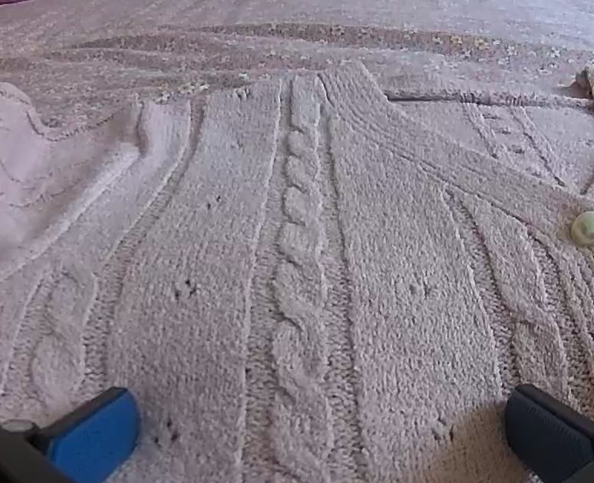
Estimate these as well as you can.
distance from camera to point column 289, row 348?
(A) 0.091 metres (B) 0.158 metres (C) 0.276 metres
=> (B) 0.158 metres
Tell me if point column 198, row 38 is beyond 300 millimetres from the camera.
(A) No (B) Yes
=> (B) Yes
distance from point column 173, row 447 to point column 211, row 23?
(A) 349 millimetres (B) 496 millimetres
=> (B) 496 millimetres
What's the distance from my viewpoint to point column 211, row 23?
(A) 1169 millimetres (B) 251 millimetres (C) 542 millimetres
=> (C) 542 millimetres
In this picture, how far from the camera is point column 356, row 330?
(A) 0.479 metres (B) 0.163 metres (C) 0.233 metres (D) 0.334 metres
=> (B) 0.163 metres
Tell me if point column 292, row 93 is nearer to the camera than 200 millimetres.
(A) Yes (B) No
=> (B) No
